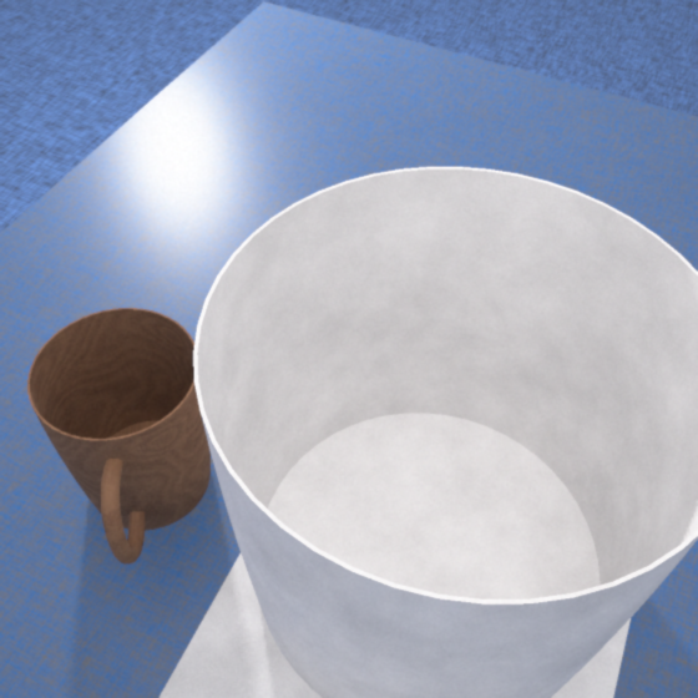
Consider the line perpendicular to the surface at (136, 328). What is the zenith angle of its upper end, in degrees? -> 89 degrees
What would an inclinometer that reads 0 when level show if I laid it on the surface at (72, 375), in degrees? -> 88 degrees
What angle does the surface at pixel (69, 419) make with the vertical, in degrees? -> 4 degrees
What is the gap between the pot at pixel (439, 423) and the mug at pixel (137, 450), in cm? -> 2.9 centimetres
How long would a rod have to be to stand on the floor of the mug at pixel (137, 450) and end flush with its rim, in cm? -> 11.0 centimetres
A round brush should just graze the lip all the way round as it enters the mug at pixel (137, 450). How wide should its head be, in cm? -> 9.4 centimetres
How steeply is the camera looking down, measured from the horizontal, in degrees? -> 50 degrees
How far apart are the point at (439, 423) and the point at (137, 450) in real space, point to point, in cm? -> 22.6 centimetres
